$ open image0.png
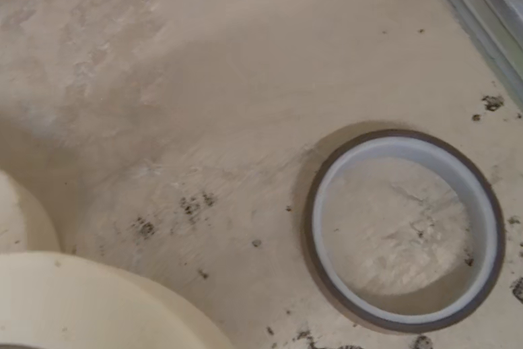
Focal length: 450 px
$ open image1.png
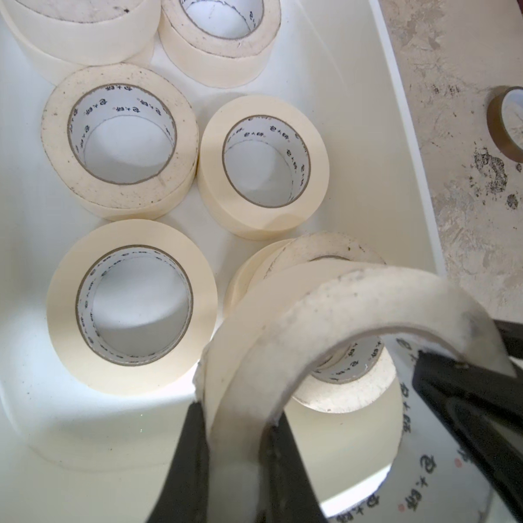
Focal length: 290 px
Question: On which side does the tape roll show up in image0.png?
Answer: right

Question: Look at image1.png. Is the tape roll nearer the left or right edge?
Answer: left

